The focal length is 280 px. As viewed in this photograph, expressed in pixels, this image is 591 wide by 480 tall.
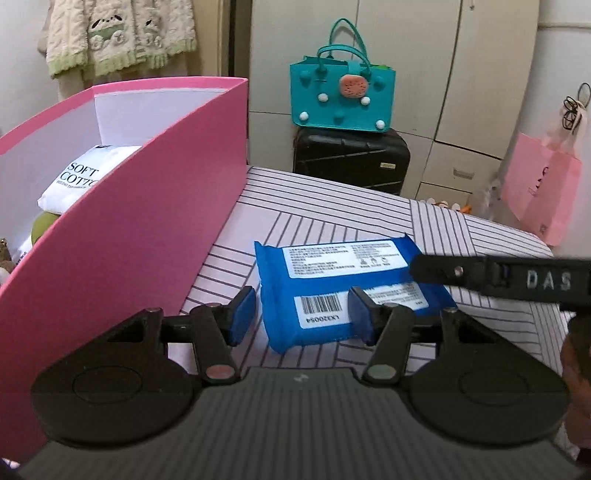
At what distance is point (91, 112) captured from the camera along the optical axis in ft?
0.791

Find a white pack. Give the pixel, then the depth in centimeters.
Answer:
[81, 177], 17.4 centimeters

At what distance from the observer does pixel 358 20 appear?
70.4cm

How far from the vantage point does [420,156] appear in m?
0.984

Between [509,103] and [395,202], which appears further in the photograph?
[509,103]

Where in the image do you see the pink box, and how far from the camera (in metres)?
(148, 259), 0.121 metres

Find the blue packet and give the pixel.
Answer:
(351, 284)

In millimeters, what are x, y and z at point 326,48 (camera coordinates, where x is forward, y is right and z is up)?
(548, 65, 421)

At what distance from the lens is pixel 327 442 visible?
0.129 ft

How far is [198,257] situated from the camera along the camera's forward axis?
0.618ft

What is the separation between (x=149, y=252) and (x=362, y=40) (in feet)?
3.046

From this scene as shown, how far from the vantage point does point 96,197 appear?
0.079 metres

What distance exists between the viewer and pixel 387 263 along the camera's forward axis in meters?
0.196

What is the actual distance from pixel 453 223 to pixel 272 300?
220 mm

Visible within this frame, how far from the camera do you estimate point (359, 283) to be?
0.179 metres

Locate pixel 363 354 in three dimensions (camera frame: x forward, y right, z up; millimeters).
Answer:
(155, 40, -79)

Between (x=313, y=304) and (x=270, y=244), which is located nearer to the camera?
(x=313, y=304)

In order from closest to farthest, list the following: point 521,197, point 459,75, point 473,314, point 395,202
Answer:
point 473,314, point 395,202, point 521,197, point 459,75

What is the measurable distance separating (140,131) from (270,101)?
0.762 meters

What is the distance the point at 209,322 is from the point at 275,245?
5.43 inches
